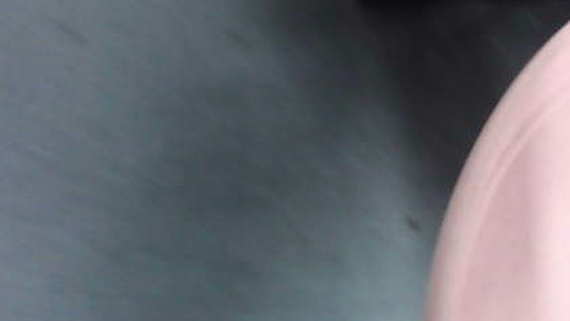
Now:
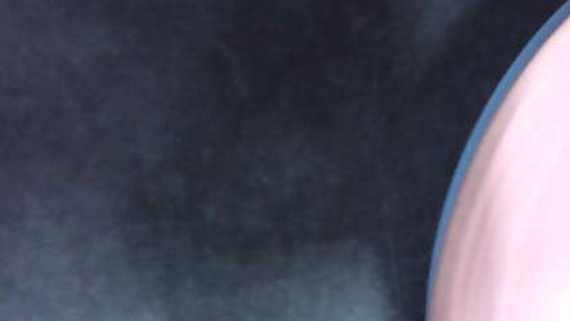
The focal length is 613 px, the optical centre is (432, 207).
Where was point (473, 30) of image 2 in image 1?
out of view
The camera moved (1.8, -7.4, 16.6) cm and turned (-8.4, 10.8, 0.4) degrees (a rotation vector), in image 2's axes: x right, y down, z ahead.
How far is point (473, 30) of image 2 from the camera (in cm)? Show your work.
In image 1: out of view, so can't triangulate
Depth by eye ≈ 15.9 cm
